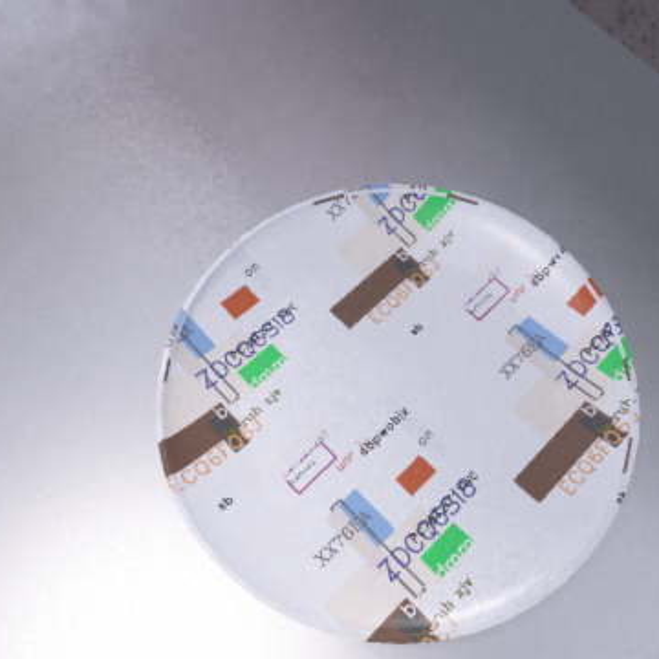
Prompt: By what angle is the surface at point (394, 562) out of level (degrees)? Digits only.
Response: 13

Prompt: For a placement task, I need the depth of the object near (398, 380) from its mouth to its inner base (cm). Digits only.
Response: 1.1

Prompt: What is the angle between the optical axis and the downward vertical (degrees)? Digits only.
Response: 25

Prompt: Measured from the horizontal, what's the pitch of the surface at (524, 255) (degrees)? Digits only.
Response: 21

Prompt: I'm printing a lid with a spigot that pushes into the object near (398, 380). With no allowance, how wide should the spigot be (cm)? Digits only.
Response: 17.9

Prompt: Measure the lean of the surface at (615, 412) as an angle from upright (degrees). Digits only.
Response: 64

